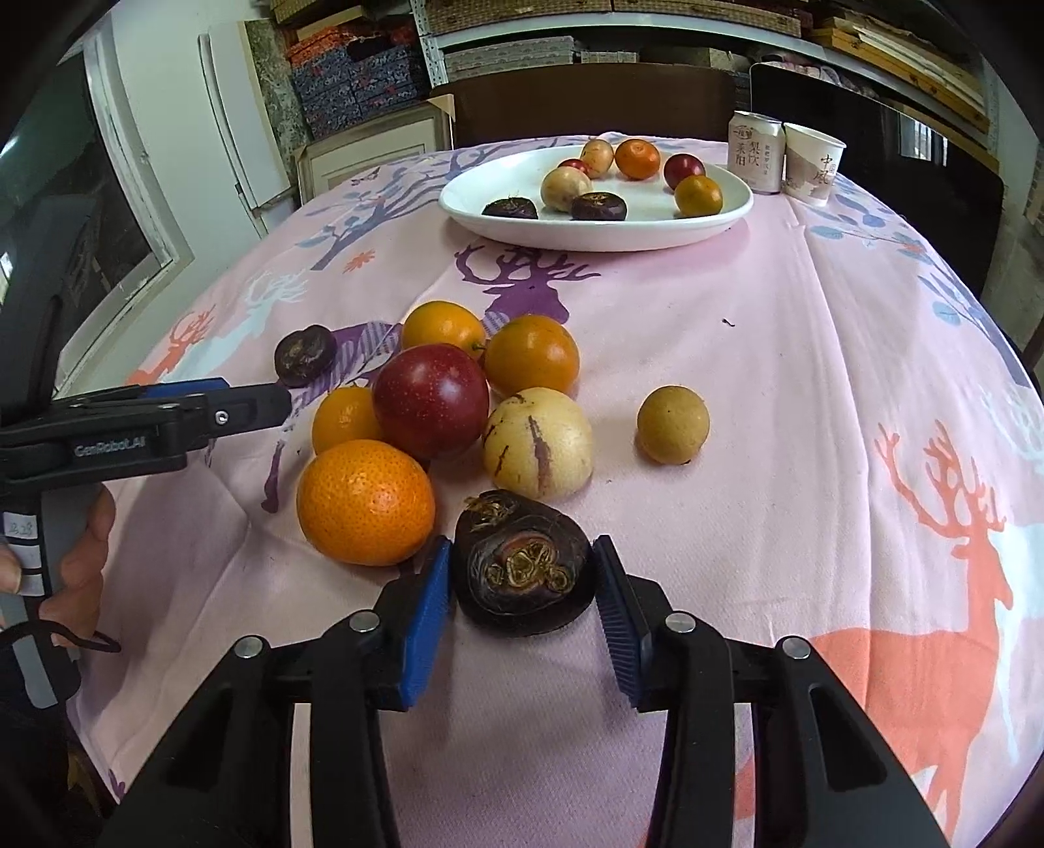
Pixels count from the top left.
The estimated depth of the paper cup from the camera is 0.263 m.
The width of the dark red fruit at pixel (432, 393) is 0.038 m.
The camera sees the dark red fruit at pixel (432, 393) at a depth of 0.121 m.
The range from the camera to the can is 0.265 m.
